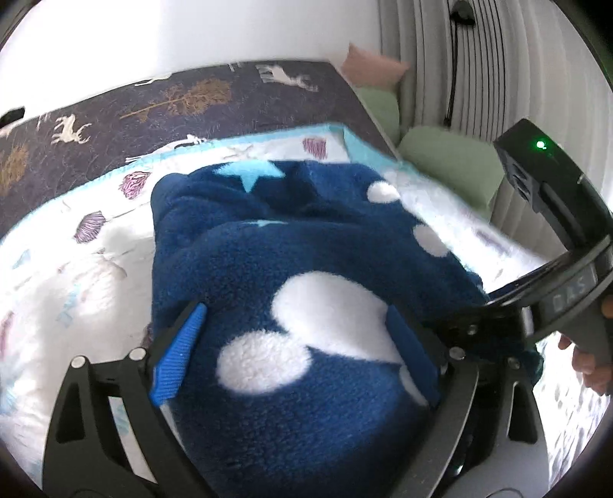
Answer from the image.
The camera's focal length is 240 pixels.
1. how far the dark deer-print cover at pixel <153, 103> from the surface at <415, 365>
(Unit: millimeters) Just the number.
1025
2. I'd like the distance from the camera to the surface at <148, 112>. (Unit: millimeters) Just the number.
643
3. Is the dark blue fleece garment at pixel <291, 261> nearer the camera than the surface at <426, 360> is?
No
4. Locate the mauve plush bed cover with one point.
No mauve plush bed cover in this image
